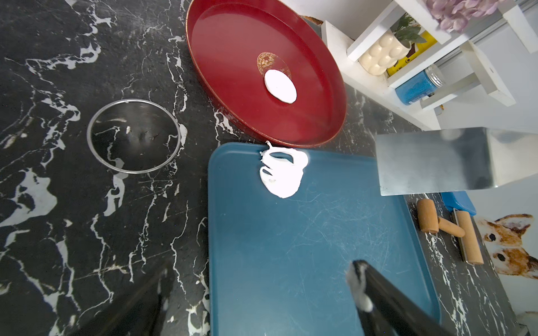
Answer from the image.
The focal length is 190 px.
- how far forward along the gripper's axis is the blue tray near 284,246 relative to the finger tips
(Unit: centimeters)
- 10.3 centimeters.
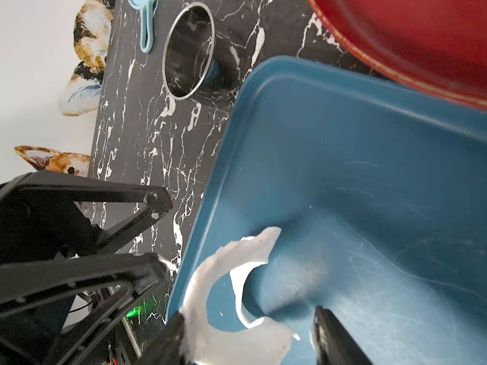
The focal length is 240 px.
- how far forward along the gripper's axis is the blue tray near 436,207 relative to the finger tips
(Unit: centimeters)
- 3.7 centimeters.
